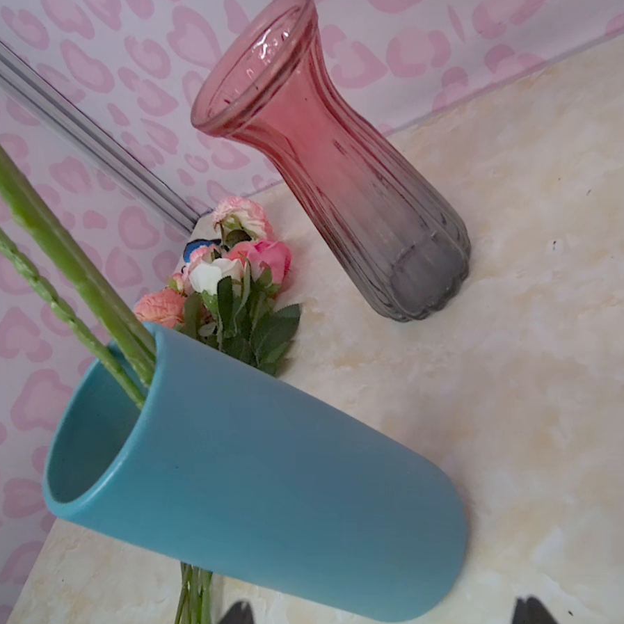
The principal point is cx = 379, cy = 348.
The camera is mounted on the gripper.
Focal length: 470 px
Suppose the camera sits at the origin with axes x right, y down, z forward. Where, in inches, is the blue vase? (-2.1, 1.6, 6.8)
